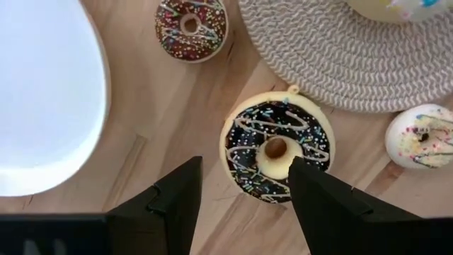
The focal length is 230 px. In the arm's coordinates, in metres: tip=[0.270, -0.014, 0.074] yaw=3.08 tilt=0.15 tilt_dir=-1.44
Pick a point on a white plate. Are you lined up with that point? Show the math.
White plate: at (42, 92)
Where the gripper would land: (245, 144)
Offset right in the image ~ -0.142 m
Offset up in the image ~ 0.034 m
Image right, in the arm's axes = (cos(yaw), sin(yaw)) = (cos(3.08), sin(3.08)) = (-0.998, 0.062)
Image up, in the arm's axes = (-sin(yaw), cos(yaw)) = (-0.062, -0.998)
Move = offset right * image right + offset up * image up = -0.142 * (-0.998, 0.062) + 0.034 * (-0.062, -0.998) = (0.140, -0.043) m
New position = tip + move = (0.270, -0.014) + (0.140, -0.043) = (0.410, -0.057) m
Distance to move = sqrt(0.140**2 + (-0.043)**2) = 0.146 m
Lined up (within 0.02 m)? 0.146 >= 0.02, so no
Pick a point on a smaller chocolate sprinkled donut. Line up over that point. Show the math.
Smaller chocolate sprinkled donut: at (191, 26)
Where the gripper would land: (245, 144)
Offset right in the image ~ -0.036 m
Offset up in the image ~ 0.077 m
Image right, in the arm's axes = (cos(yaw), sin(yaw)) = (cos(3.08), sin(3.08)) = (-0.998, 0.062)
Image up, in the arm's axes = (-sin(yaw), cos(yaw)) = (-0.062, -0.998)
Move = offset right * image right + offset up * image up = -0.036 * (-0.998, 0.062) + 0.077 * (-0.062, -0.998) = (0.031, -0.079) m
New position = tip + move = (0.270, -0.014) + (0.031, -0.079) = (0.301, -0.093) m
Distance to move = sqrt(0.031**2 + (-0.079)**2) = 0.085 m
Lined up already (within 0.02 m)? 0.085 >= 0.02, so no
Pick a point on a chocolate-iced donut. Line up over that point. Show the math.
Chocolate-iced donut: at (278, 149)
Where the gripper would land: (245, 144)
Offset right in the image ~ 0.025 m
Offset up in the image ~ -0.009 m
Image right, in the arm's axes = (cos(yaw), sin(yaw)) = (cos(3.08), sin(3.08)) = (-0.998, 0.062)
Image up, in the arm's axes = (-sin(yaw), cos(yaw)) = (-0.062, -0.998)
Move = offset right * image right + offset up * image up = 0.025 * (-0.998, 0.062) + (-0.009) * (-0.062, -0.998) = (-0.024, 0.011) m
New position = tip + move = (0.270, -0.014) + (-0.024, 0.011) = (0.246, -0.003) m
Distance to move = sqrt((-0.024)**2 + 0.011**2) = 0.026 m
Lined up already (within 0.02 m)? 0.026 >= 0.02, so no
